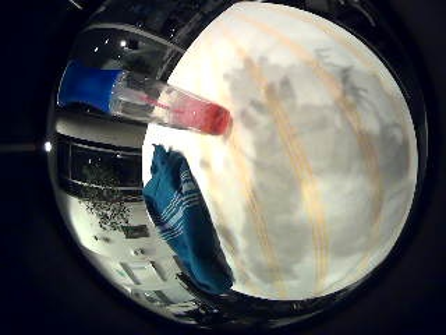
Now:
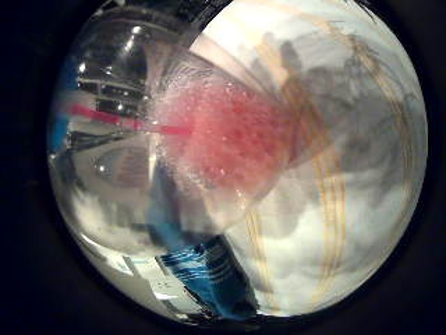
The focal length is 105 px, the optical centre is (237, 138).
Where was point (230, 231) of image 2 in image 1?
[198, 170]
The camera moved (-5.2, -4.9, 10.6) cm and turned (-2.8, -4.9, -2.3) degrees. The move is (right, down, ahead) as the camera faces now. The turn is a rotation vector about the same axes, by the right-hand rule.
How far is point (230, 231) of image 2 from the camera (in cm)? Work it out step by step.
Same point in image 1: (198, 170)
Lens distortion: too large to triangulate
Estimated depth ≈ 8.7 cm
